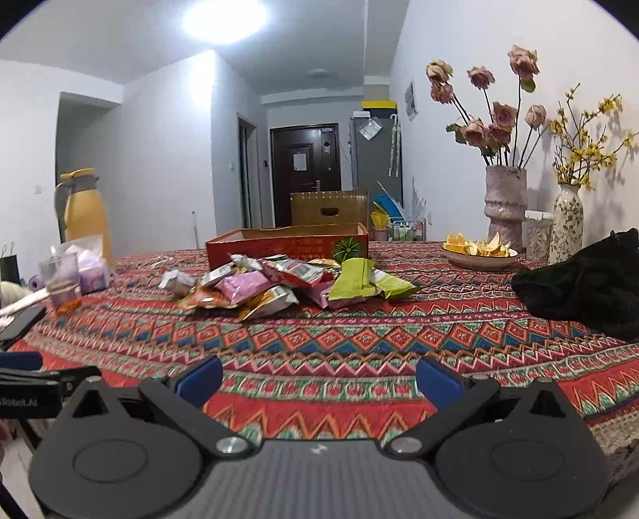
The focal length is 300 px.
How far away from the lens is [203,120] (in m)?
2.534

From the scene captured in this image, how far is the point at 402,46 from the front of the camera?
6.638 ft

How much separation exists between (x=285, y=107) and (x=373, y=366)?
5.123 meters

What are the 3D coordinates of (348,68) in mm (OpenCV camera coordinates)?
(361, -2956, 3202)

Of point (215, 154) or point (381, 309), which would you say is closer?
point (381, 309)

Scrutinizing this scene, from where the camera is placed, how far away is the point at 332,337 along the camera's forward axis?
30.4cm

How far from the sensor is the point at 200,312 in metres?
0.386

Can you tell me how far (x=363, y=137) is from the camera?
2.891 meters

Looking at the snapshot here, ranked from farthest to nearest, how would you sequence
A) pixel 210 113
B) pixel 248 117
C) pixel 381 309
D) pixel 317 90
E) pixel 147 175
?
pixel 317 90 > pixel 248 117 > pixel 147 175 > pixel 210 113 > pixel 381 309

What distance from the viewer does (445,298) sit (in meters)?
0.388

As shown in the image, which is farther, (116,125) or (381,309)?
(116,125)

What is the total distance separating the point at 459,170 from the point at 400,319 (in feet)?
4.238

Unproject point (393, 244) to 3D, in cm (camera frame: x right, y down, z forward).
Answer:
(20.4, -12.3, 81.6)

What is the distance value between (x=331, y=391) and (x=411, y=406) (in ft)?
0.205

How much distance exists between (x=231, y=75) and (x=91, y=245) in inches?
138.07

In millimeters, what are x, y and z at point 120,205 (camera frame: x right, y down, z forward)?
(-2423, -988, 2881)

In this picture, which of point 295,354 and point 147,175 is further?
point 147,175

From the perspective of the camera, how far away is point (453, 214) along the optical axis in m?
1.477

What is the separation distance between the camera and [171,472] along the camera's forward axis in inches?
1.66

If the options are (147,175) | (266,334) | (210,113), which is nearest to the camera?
(266,334)

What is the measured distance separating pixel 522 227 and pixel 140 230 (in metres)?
3.540

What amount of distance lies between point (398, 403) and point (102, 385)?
0.607 feet

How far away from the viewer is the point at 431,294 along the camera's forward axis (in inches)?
16.10
